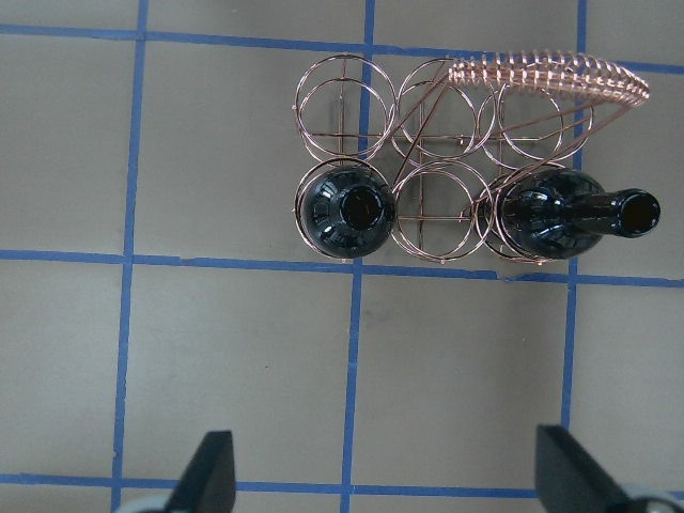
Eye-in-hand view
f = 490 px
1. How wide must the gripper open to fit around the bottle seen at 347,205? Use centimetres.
7.0 cm.
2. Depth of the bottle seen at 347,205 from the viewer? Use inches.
10.9 in.
